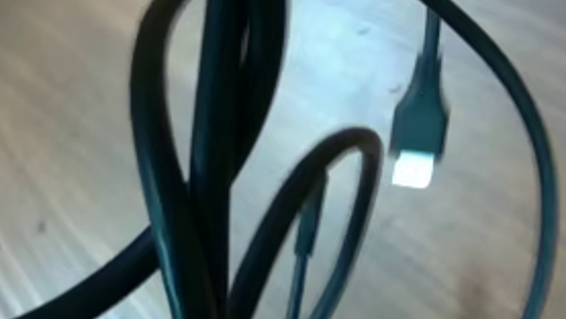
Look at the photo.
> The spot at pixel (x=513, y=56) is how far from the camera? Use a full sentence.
In this image, the depth of the spot at pixel (x=513, y=56) is roughly 39.0 centimeters.
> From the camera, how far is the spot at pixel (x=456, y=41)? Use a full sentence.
Measured from the camera, the spot at pixel (x=456, y=41) is 40.7 centimeters away.
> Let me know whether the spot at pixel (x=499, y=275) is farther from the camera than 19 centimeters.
Yes
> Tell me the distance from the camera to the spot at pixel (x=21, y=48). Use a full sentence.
From where the picture was taken, the spot at pixel (x=21, y=48) is about 59.7 centimeters away.
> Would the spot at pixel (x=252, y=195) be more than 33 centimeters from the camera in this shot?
Yes
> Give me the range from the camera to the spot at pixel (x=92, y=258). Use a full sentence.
The spot at pixel (x=92, y=258) appears at a camera distance of 49.4 centimeters.
